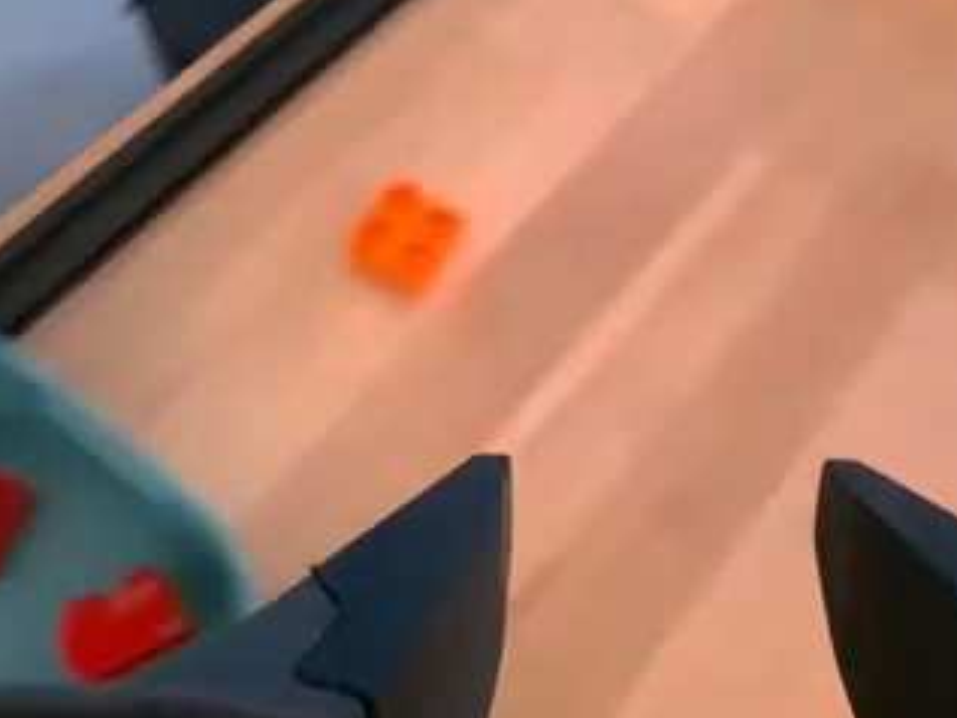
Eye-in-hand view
Measured across, the orange block located at column 409, row 230 comes to three centimetres.
The camera depth at the orange block located at column 409, row 230 is thirty-six centimetres.
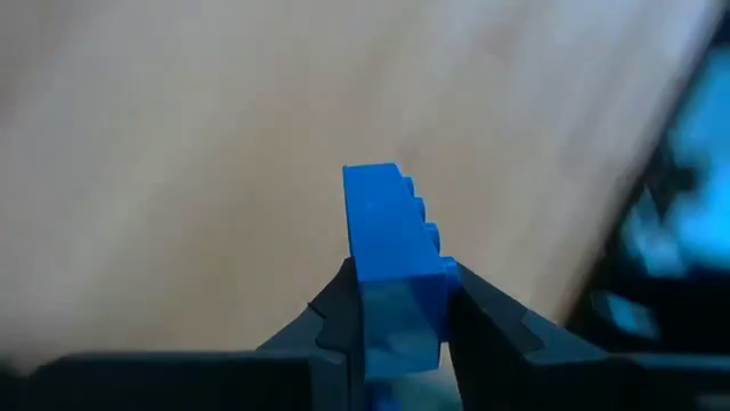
The camera depth at the blue block located at column 406, row 277 is eight centimetres.
